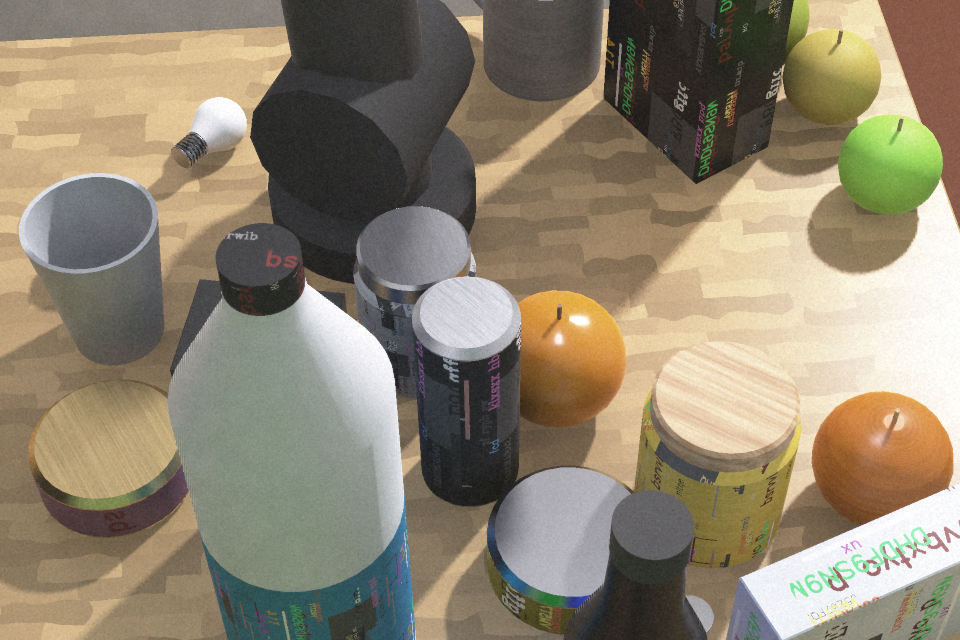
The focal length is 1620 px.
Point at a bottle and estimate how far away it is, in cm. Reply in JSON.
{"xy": [293, 455], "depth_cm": 59.5}
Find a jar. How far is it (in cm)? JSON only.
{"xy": [722, 446], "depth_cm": 76.8}
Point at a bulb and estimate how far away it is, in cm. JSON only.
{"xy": [211, 131], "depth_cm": 102.0}
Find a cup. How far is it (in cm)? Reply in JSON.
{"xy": [93, 236], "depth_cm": 92.8}
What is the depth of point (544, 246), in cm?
98.9
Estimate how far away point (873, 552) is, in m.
0.753
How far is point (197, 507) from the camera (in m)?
0.645
